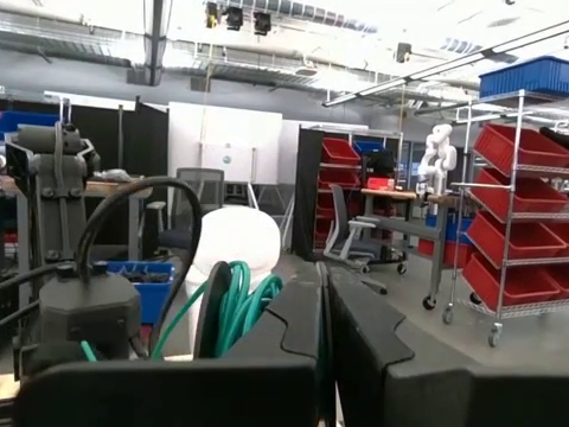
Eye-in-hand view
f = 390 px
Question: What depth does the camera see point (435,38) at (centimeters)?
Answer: 459.5 centimeters.

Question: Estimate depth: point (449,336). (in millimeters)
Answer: 2730 millimeters.

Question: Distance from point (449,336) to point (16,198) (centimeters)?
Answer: 295.3 centimeters.

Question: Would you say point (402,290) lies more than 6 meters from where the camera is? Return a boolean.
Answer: False

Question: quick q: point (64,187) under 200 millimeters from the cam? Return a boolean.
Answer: False

